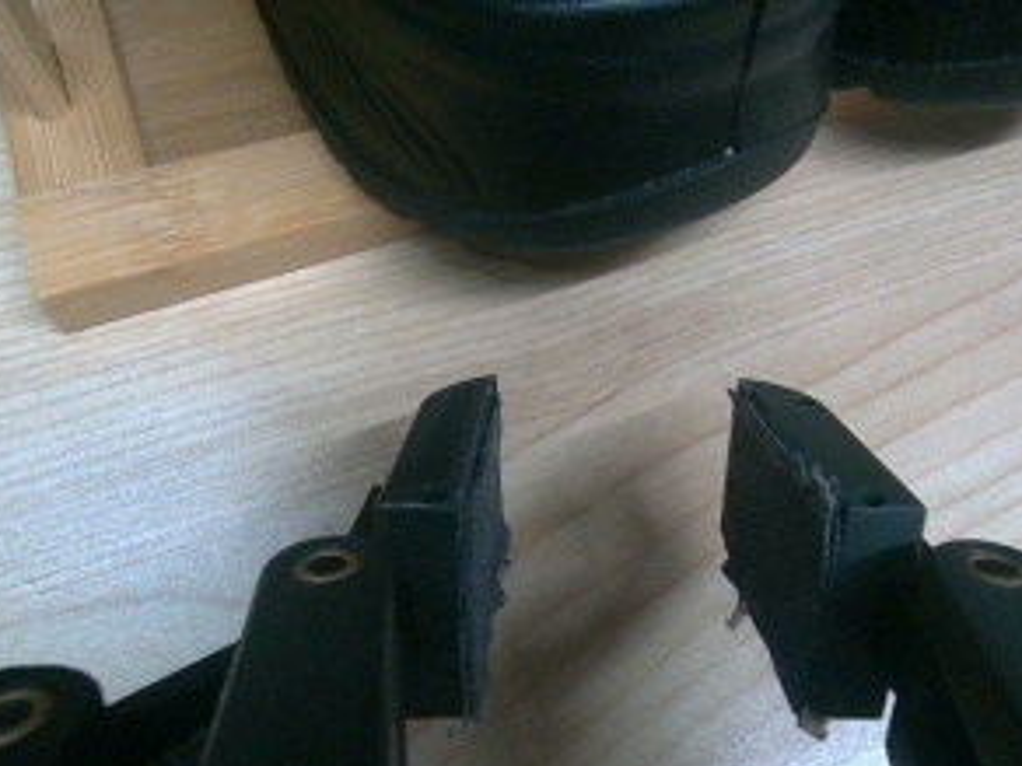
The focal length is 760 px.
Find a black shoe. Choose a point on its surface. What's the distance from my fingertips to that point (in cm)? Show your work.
Where the fingertips would meet: pixel (611, 470), depth ≈ 11.4 cm
Black shoe: pixel (547, 124), depth ≈ 9.7 cm
Forward = object depth - fingertip depth = 9.7 - 11.4 = -1.7 cm
Right of the fingertips ≈ -0.9 cm
Down from the fingertips ≈ -4.5 cm
Distance = √(forward² + right² + down²) = √((-1.7)² + (-0.9)² + (-4.5)²) = 4.9 cm
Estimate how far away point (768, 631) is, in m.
0.08
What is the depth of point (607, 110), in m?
0.10
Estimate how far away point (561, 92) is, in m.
0.09
